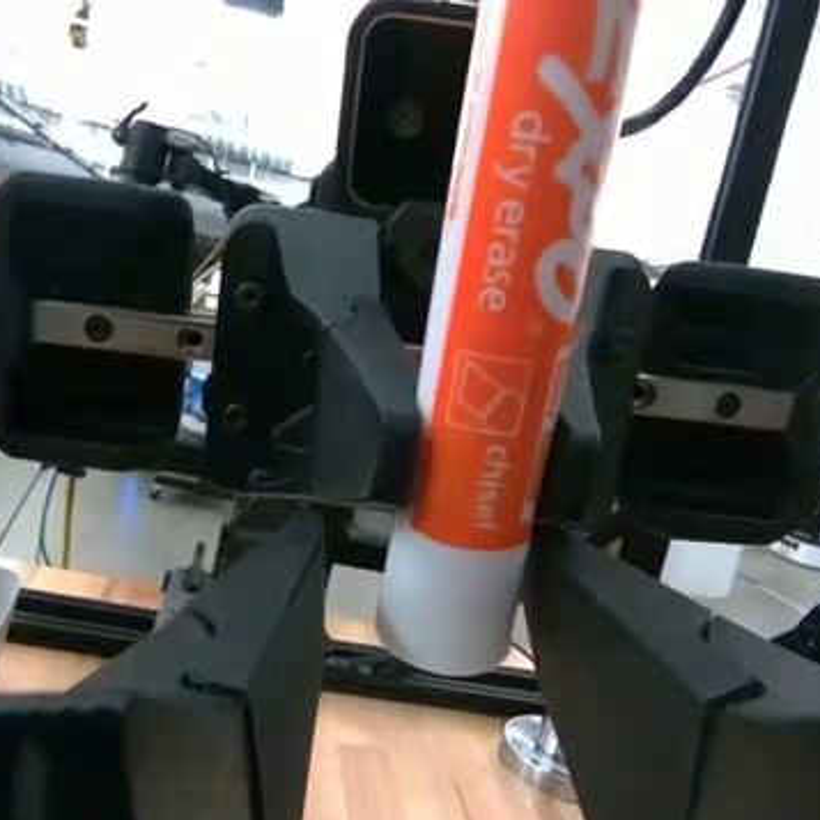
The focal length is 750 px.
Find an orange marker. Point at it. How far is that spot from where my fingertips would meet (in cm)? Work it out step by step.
Where the fingertips would meet: at (434, 550), depth ~ 11.0 cm
Orange marker: at (550, 53), depth ~ 7.5 cm
Ahead = object depth - fingertip depth = 7.5 - 11.0 = -3.5 cm
Right of the fingertips ~ 0.9 cm
Down from the fingertips ~ -5.6 cm
Straight-line distance = sqrt(ahead**2 + right**2 + down**2) = sqrt((-3.5)**2 + 0.9**2 + (-5.6)**2) = 6.7 cm
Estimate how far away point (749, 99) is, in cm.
65.9
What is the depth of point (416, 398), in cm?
9.3
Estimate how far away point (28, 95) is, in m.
4.417
